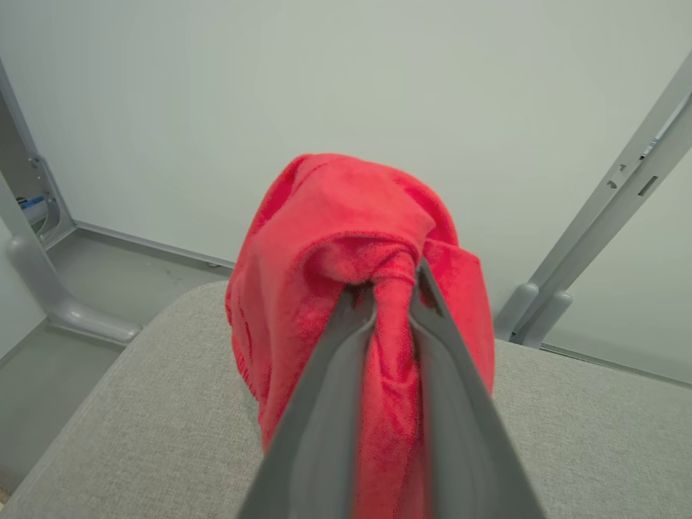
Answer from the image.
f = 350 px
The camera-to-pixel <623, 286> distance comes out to 59 centimeters.
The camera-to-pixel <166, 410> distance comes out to 28 centimeters.
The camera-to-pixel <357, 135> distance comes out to 53 centimeters.
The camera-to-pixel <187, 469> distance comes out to 25 centimeters.
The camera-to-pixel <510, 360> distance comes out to 35 centimeters.
